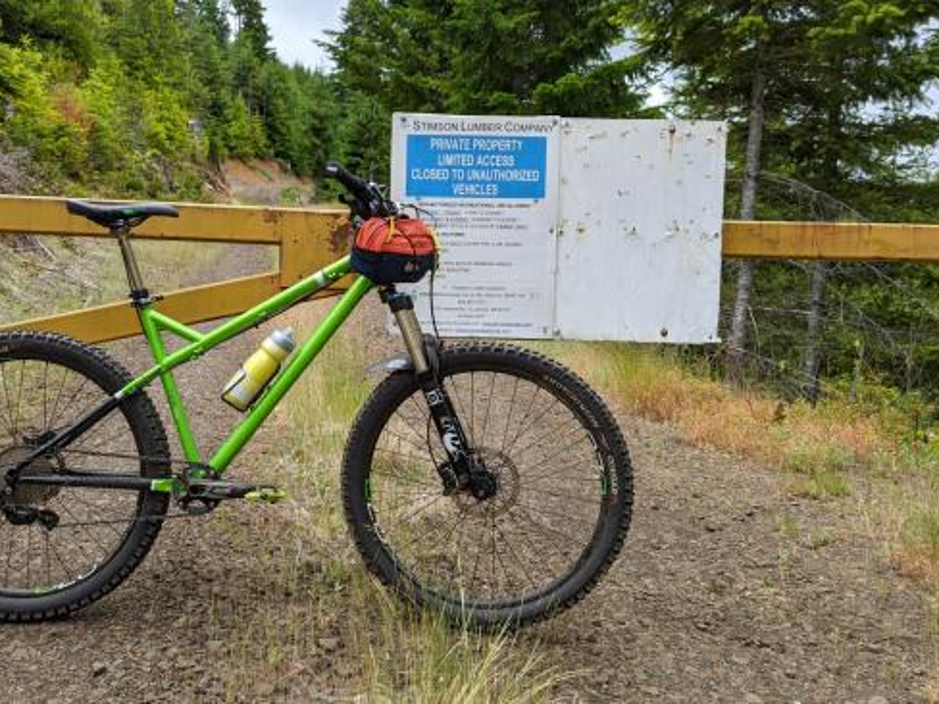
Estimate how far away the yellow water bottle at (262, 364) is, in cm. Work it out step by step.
Endpoints: (291, 330), (229, 406)
True span: about 31.9 cm
Apparent span = sqrt((291 - 229)^2 + (406 - 330)^2) = 98 px
Focal length: about 860 px
Depth = focal length * true span / apparent span = 860 * 31.9 / 98 = 279.9 cm
